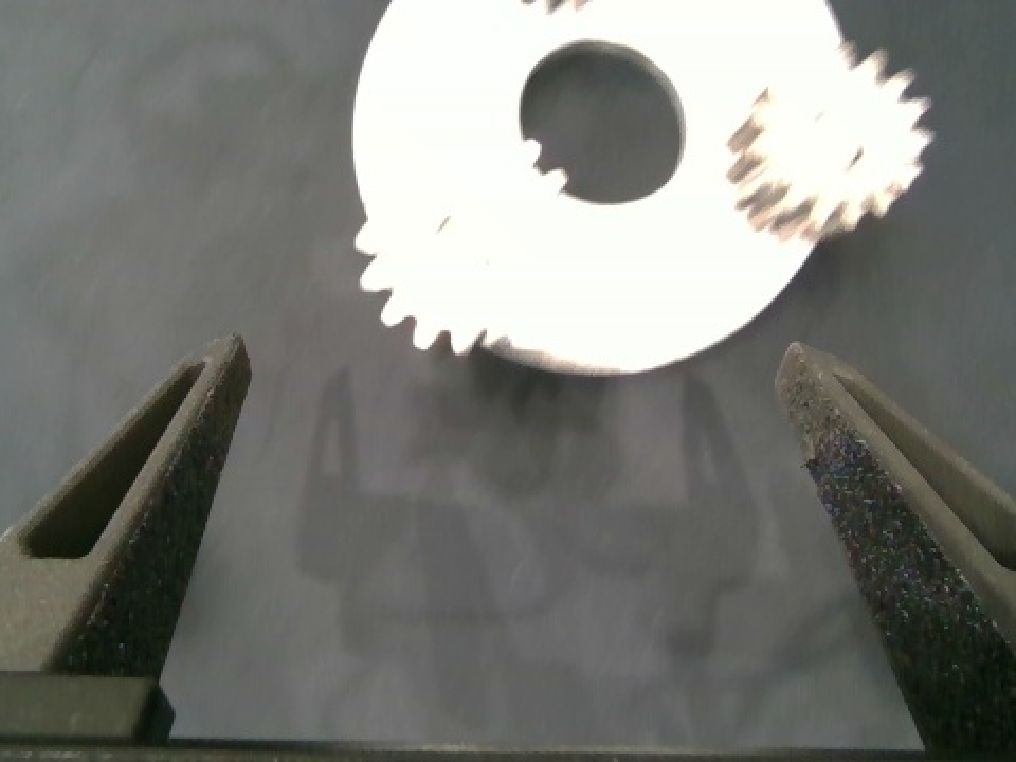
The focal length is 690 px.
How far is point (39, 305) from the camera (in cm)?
20.8
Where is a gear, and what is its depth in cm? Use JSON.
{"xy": [830, 140], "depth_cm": 16.9}
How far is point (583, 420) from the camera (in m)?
0.206
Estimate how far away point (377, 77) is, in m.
0.196
